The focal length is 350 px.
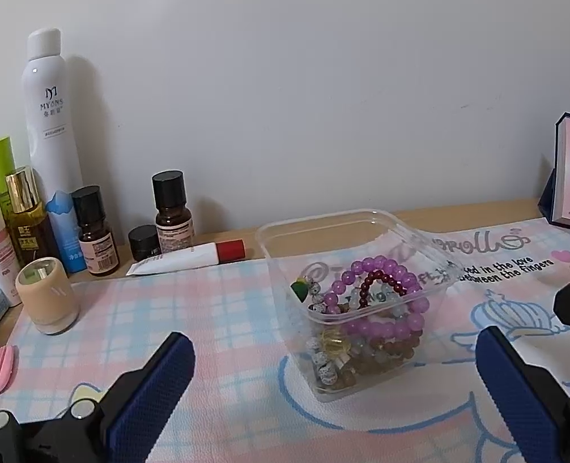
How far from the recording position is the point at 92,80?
29.3 cm

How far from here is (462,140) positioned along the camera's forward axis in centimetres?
41.3

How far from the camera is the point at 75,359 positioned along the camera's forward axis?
207 millimetres

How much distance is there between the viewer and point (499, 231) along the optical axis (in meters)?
0.354

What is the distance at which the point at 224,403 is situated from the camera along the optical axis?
182 mm

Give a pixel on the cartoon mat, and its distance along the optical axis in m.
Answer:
(229, 425), 0.169 m

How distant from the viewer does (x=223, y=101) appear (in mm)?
336

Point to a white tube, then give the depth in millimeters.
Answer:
[184,258], 310 millimeters

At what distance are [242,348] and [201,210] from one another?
0.201m

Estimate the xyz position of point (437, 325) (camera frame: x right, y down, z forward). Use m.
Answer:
(0.110, 0.069, 0.230)

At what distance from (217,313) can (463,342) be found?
7.12 inches

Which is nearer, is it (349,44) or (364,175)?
(349,44)

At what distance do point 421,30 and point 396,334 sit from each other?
1.153 ft

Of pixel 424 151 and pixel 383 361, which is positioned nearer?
pixel 383 361

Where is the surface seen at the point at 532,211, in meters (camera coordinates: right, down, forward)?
(0.356, -0.031, 0.414)

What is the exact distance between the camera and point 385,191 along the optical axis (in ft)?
1.381

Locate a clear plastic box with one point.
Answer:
[280, 250]

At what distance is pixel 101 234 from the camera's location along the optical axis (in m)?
0.297

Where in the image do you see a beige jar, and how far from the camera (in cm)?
(46, 295), 21.3 cm

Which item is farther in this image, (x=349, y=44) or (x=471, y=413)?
(x=349, y=44)
